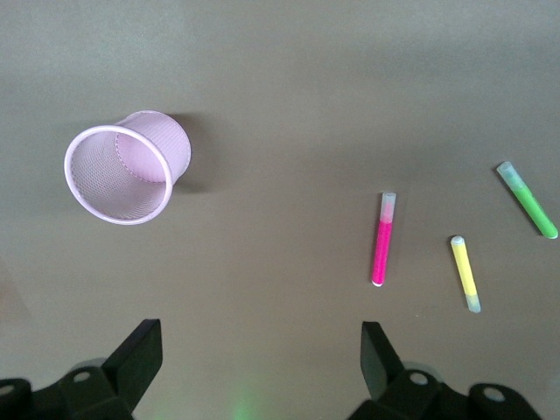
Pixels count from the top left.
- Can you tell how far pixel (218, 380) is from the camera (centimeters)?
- The camera sees pixel (218, 380) at a depth of 54.2 centimetres.
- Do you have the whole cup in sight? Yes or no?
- yes
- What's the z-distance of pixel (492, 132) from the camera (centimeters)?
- The z-distance from the camera to pixel (492, 132) is 37.7 centimetres.
